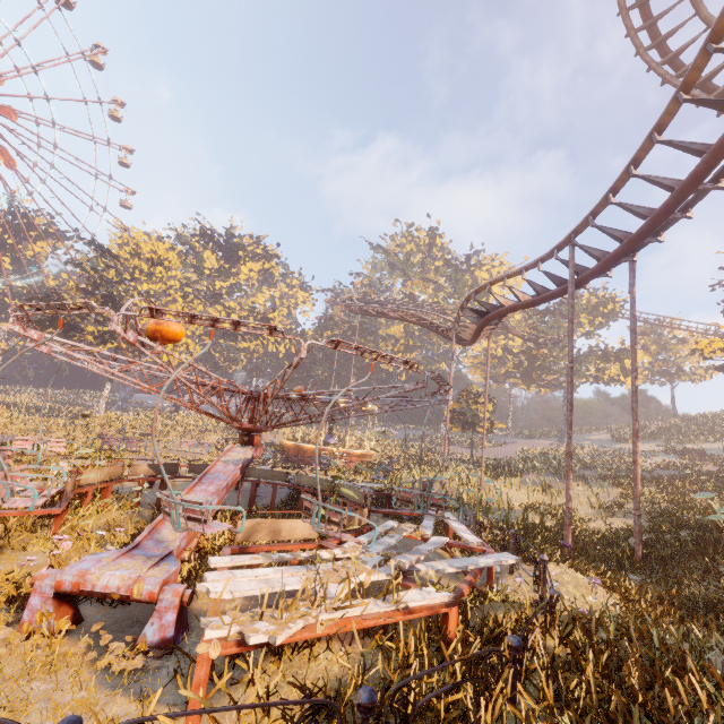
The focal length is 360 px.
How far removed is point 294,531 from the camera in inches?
251

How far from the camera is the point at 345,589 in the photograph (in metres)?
4.56

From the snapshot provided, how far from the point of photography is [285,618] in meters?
3.57

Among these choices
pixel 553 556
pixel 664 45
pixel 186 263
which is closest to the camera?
pixel 553 556

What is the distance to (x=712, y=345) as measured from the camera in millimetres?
23781

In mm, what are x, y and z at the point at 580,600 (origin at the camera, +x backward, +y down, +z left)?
(-8070, 5309, -4880)

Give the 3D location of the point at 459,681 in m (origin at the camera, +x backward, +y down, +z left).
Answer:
(-3.42, 3.02, -0.92)

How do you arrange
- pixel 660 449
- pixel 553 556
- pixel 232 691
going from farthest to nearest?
pixel 660 449 > pixel 553 556 > pixel 232 691

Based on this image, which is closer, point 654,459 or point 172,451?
point 172,451

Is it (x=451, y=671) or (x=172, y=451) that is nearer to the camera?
(x=451, y=671)

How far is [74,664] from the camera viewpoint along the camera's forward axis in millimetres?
3729

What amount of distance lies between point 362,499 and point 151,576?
6.45 m

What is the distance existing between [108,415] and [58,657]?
1518 inches

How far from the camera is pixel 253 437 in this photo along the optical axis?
30.4ft

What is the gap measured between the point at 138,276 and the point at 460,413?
34.2m

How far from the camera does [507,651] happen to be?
4.22 metres

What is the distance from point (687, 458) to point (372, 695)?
39272 millimetres

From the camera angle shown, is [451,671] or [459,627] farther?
[459,627]

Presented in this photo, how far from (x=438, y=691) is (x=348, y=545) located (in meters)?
3.33

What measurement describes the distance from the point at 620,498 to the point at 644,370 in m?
40.0

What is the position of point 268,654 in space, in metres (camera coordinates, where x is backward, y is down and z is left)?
(-4.24, 3.43, 1.09)

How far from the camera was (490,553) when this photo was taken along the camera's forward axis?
7203 mm
